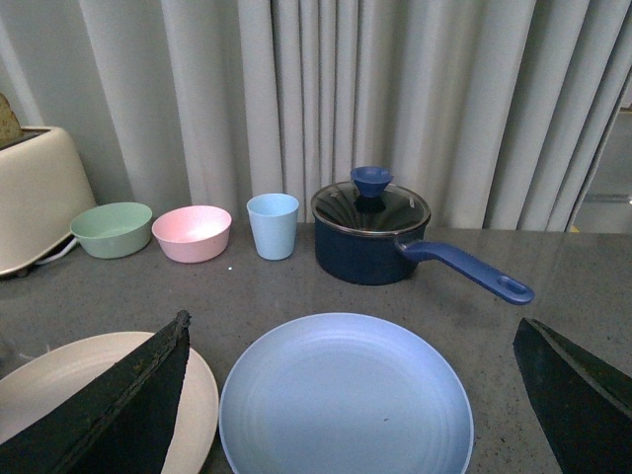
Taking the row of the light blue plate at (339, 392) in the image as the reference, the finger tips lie above it.
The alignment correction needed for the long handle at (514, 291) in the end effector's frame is 18.0 cm right and 15.8 cm down.
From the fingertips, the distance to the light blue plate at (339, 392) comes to 31.2 cm.
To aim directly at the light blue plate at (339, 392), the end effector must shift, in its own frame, down.
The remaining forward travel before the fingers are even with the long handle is 22.4 cm.
